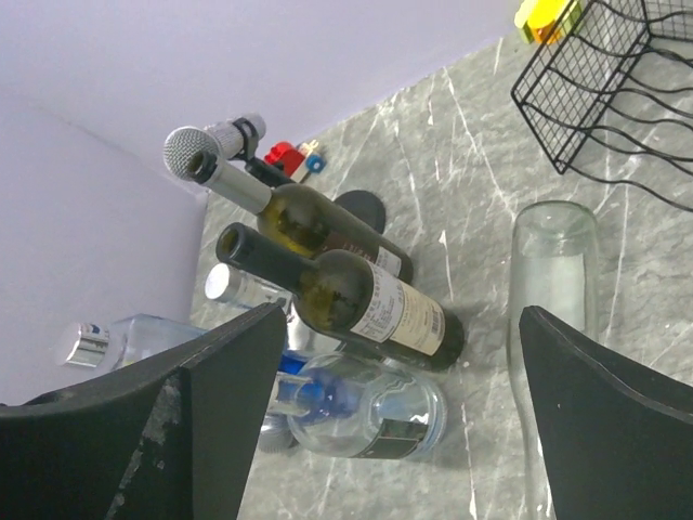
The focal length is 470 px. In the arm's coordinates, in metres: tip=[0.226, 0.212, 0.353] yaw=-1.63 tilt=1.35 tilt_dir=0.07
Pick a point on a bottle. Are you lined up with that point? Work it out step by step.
Bottle: at (355, 303)
Going straight down, the gripper lands at: (614, 422)
Offset right in the picture ≈ -0.149 m
Offset up in the picture ≈ 0.082 m
Picture right, in the arm's axes = (cos(yaw), sin(yaw)) = (cos(-1.63), sin(-1.63)) = (-0.059, -0.998)
Picture up, in the arm's axes = (-sin(yaw), cos(yaw)) = (0.998, -0.059)
Move = offset right * picture right + offset up * picture up = -0.149 * (-0.059, -0.998) + 0.082 * (0.998, -0.059) = (0.091, 0.144) m
Target = tip + move = (0.226, 0.212) + (0.091, 0.144) = (0.317, 0.356) m
Distance to move = sqrt(0.091^2 + 0.144^2) = 0.170 m
Lined up (within 0.02 m)? 0.170 >= 0.02, so no
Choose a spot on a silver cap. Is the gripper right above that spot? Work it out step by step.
Silver cap: at (81, 347)
Going straight down, the gripper lands at: (614, 422)
Offset right in the picture ≈ -0.307 m
Offset up in the picture ≈ 0.041 m
Picture right, in the arm's axes = (cos(yaw), sin(yaw)) = (cos(-1.63), sin(-1.63)) = (-0.059, -0.998)
Picture up, in the arm's axes = (-sin(yaw), cos(yaw)) = (0.998, -0.059)
Move = offset right * picture right + offset up * picture up = -0.307 * (-0.059, -0.998) + 0.041 * (0.998, -0.059) = (0.059, 0.304) m
Target = tip + move = (0.226, 0.212) + (0.059, 0.304) = (0.285, 0.516) m
Distance to move = sqrt(0.059^2 + 0.304^2) = 0.310 m
Lined up (within 0.02 m)? 0.310 >= 0.02, so no
